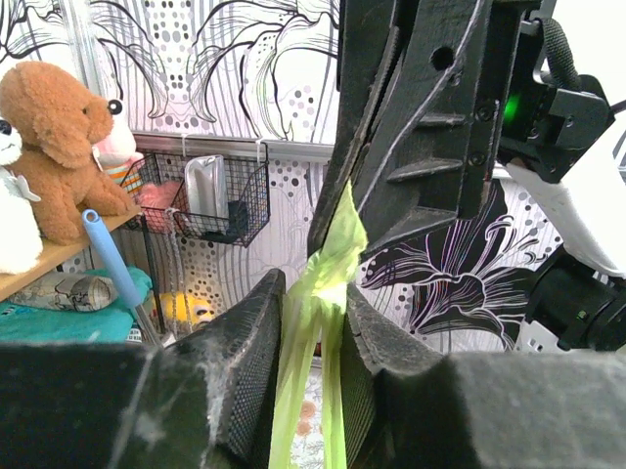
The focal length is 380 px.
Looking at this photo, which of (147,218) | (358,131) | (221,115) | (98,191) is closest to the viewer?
(358,131)

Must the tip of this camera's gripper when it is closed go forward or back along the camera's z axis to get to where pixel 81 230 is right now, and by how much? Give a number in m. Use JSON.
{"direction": "forward", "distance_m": 0.357}

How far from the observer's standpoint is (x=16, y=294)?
0.542 m

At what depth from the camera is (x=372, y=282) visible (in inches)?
32.01

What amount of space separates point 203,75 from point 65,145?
0.324m

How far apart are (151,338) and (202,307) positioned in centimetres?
33.6

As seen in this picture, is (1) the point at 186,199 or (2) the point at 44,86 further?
(1) the point at 186,199

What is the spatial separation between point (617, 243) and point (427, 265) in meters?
0.431

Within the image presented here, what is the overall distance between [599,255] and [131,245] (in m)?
0.722

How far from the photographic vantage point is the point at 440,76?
117 mm

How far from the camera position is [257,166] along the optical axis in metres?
0.730

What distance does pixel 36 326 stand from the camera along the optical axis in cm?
50.4

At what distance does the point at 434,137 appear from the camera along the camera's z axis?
0.452ft

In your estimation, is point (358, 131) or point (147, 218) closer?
point (358, 131)

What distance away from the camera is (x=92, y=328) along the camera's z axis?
20.31 inches

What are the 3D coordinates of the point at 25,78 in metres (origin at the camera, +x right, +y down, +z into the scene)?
(-0.341, -0.192, 0.446)

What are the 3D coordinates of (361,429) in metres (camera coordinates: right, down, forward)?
(0.009, 0.036, 0.071)

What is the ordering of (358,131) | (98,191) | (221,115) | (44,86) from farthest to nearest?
(221,115)
(98,191)
(44,86)
(358,131)

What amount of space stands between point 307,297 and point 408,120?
6.5 centimetres

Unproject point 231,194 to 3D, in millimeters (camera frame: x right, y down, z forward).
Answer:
(-163, -91, 761)

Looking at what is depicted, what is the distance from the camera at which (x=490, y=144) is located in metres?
0.144

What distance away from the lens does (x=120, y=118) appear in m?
0.693

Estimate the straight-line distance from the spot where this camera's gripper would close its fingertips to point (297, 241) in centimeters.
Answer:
66.7

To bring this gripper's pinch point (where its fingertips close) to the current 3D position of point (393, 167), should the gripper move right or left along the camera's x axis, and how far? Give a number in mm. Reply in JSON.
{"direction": "right", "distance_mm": 30}

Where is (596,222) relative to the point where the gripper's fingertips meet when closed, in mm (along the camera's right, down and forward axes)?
(246, -31, 174)

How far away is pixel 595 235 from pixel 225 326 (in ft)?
1.192

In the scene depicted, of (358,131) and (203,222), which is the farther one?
(203,222)
